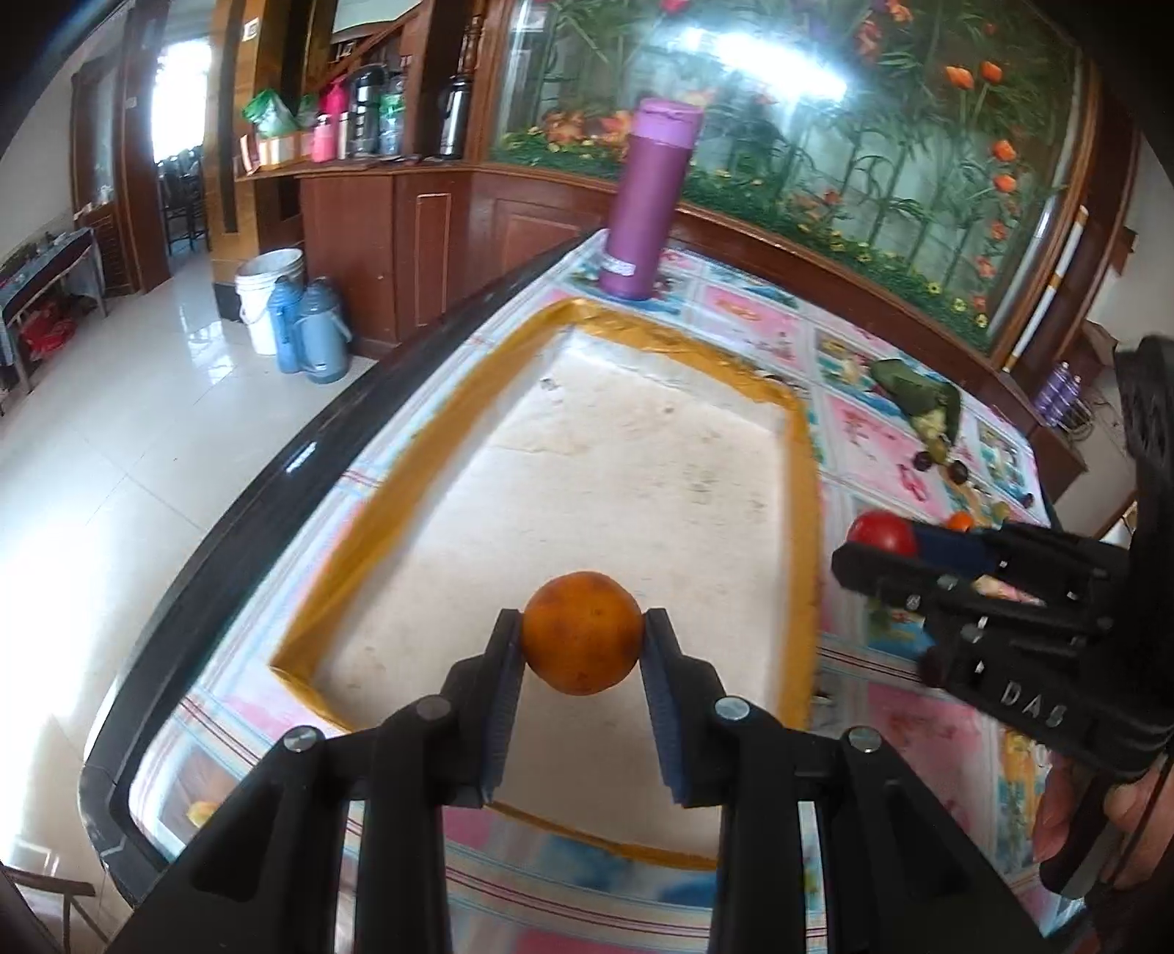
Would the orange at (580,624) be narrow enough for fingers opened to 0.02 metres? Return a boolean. False
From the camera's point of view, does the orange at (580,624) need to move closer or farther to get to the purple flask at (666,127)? Farther
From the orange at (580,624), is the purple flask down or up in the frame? Up
